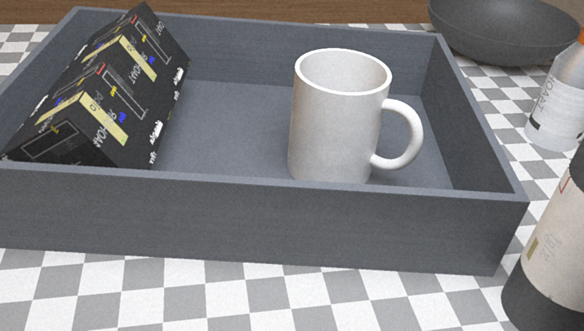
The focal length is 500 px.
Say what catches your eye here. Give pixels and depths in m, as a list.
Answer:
- bowl (504,27): 0.715 m
- mug (343,119): 0.375 m
- box (108,99): 0.358 m

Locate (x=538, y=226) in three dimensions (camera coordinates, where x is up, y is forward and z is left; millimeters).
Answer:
(-38, 307, -153)

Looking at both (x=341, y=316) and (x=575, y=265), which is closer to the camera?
(x=575, y=265)

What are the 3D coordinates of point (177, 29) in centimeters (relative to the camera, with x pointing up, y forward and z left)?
(14.1, 51.6, 11.9)

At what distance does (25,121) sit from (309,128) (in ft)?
0.692

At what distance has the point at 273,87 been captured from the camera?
0.553 meters

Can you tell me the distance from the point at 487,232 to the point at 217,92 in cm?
31.5

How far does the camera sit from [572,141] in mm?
492

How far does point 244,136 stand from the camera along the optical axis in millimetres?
475

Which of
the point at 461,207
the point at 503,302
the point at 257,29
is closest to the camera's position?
the point at 461,207

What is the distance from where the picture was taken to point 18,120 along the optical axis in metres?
0.400

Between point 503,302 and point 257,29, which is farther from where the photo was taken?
point 257,29

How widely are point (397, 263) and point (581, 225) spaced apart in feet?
0.412

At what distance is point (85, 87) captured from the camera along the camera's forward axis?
0.343 meters

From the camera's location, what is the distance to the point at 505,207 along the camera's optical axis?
322 millimetres

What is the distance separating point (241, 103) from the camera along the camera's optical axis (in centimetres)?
52.1

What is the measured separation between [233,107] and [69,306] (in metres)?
0.258

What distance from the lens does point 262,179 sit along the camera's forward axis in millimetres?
317
